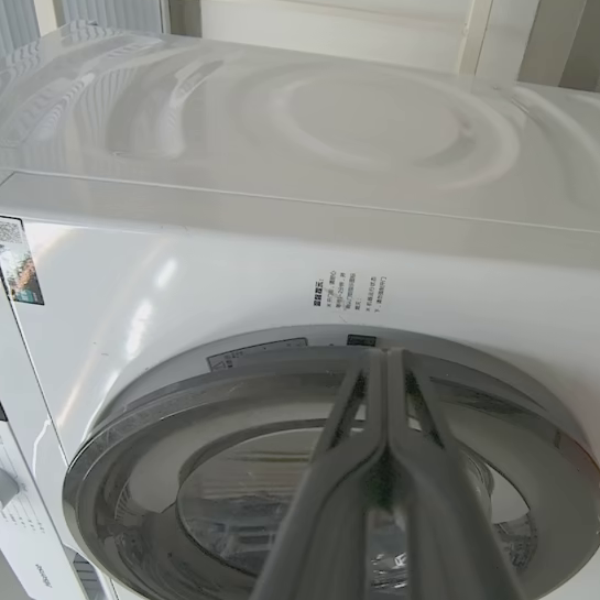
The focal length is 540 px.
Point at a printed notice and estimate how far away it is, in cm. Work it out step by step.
Location: (348, 291)
Edge pixels: (313, 289), (386, 294)
Span in pixels = √((386 − 313)² + (294 − 289)²) = 73 px
True span ≈ 5.1 cm
Distance from the camera = focal length × true span / span in pixels = 540 × 5.1 / 73 = 37.7 cm
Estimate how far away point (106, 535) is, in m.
0.472
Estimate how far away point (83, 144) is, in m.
0.424
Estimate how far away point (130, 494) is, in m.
0.459
